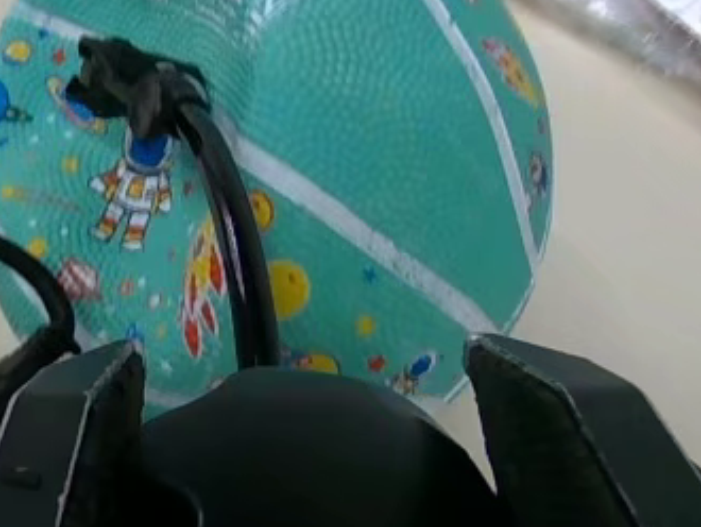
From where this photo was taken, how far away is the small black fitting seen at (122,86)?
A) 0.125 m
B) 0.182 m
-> B
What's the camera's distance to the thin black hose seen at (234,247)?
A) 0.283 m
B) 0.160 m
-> B
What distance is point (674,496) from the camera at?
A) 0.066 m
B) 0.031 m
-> A
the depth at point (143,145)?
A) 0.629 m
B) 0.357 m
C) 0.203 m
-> C
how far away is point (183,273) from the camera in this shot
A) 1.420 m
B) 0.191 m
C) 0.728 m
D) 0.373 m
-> B
